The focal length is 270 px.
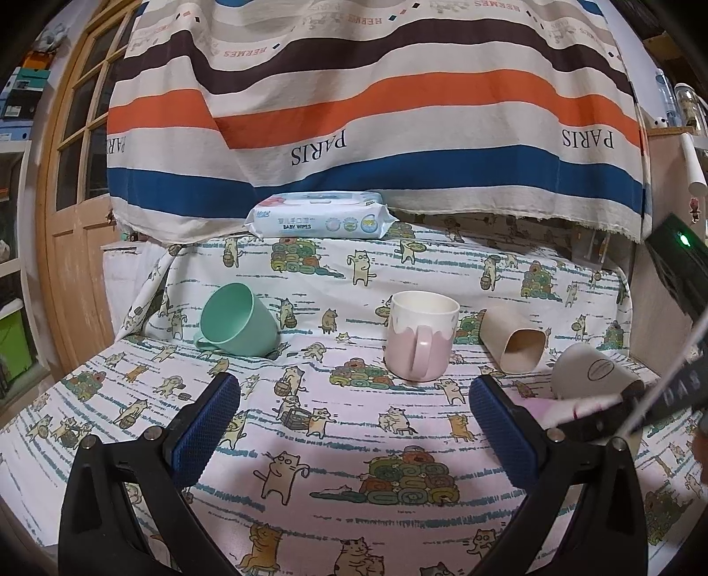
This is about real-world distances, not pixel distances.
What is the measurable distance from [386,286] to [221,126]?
1.243 feet

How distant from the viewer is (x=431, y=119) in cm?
36.0

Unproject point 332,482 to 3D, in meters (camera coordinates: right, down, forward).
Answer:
(-0.015, 0.143, 0.174)

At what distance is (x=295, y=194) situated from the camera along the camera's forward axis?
1.414ft

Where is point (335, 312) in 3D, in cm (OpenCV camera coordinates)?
(-2.6, 2.5, 41.3)

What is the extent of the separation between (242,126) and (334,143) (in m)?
0.162

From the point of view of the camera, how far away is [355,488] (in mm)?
169

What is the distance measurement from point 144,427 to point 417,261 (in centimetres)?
40.3

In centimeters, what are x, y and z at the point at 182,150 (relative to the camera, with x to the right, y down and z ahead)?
(-26.3, -22.5, 31.6)

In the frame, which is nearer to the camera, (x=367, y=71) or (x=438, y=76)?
(x=438, y=76)

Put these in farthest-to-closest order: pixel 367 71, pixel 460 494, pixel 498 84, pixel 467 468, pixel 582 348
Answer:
pixel 367 71, pixel 498 84, pixel 582 348, pixel 467 468, pixel 460 494

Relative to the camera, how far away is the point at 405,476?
0.597ft

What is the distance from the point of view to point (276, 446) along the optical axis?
0.664 feet

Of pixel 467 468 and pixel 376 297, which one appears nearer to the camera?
pixel 467 468

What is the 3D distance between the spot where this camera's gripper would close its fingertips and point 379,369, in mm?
219

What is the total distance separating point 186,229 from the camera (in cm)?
36.5

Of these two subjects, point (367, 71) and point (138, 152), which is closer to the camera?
point (138, 152)

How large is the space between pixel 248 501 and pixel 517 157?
51.2 cm

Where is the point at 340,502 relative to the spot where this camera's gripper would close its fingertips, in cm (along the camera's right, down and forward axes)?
(-0.9, 11.4, 2.5)

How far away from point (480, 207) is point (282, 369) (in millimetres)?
383

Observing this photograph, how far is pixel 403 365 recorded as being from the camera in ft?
1.013

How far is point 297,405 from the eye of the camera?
0.859ft

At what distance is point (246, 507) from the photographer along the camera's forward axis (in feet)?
0.454

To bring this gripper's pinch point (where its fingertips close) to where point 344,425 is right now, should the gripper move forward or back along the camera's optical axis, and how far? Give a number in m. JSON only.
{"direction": "forward", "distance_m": 0.110}

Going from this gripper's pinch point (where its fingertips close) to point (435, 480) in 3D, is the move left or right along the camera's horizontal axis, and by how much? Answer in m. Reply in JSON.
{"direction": "right", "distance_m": 0.067}

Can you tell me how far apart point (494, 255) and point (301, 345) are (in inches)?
12.83

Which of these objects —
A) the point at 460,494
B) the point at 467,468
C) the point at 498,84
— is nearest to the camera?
the point at 460,494
